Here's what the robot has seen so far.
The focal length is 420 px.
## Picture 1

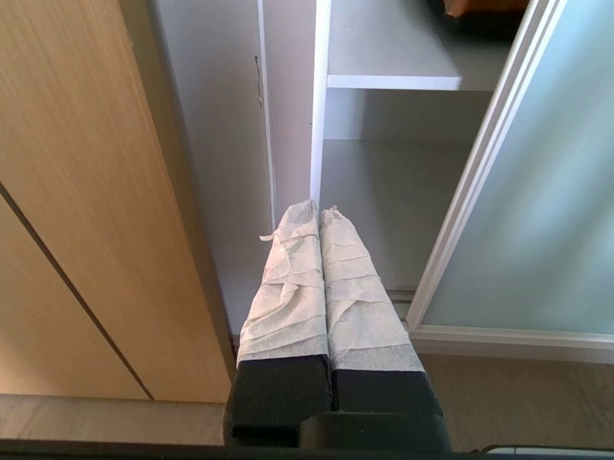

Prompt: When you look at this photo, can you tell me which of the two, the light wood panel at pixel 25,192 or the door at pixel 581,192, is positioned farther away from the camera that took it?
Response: the door

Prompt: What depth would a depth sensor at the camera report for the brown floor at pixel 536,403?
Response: 81.9cm

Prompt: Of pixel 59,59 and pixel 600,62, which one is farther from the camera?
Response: pixel 600,62

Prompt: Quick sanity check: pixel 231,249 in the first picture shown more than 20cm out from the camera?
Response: yep

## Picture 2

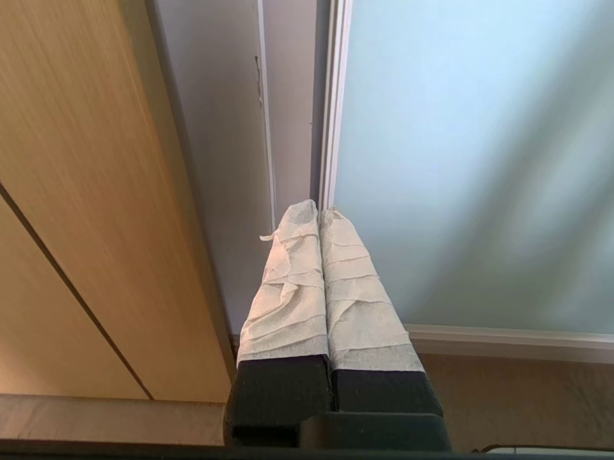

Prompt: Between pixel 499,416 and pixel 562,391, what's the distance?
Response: 14.7cm

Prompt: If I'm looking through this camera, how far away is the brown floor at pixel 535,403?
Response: 81.9cm

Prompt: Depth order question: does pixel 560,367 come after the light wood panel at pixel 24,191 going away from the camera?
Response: yep

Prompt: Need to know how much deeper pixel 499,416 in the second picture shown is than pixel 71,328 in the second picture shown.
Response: 35.7cm

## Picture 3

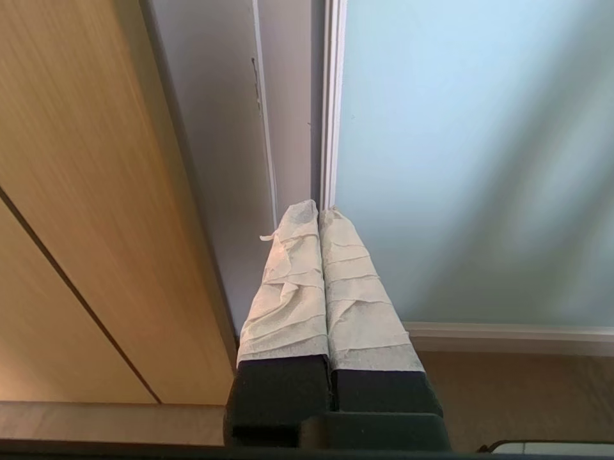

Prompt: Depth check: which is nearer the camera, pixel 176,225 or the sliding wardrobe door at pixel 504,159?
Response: pixel 176,225

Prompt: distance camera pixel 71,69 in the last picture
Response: 23.1cm

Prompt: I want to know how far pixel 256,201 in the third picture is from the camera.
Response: 48.4cm

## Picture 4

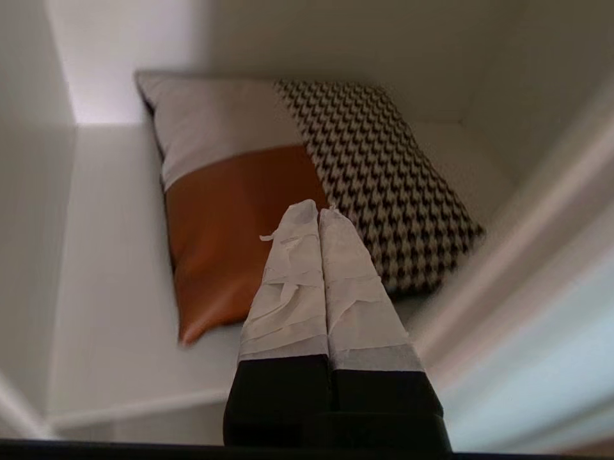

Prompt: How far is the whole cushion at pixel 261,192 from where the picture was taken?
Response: 49.9cm

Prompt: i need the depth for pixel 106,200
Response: 58.0cm

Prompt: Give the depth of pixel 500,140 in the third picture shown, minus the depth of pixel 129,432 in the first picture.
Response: -23.2cm

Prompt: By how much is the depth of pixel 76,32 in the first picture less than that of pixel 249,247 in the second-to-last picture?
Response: 32.7cm

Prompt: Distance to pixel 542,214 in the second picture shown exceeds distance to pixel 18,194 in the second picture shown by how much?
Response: 28.2cm

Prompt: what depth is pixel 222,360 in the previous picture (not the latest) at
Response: 52.1cm

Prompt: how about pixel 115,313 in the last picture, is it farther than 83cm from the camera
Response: nope

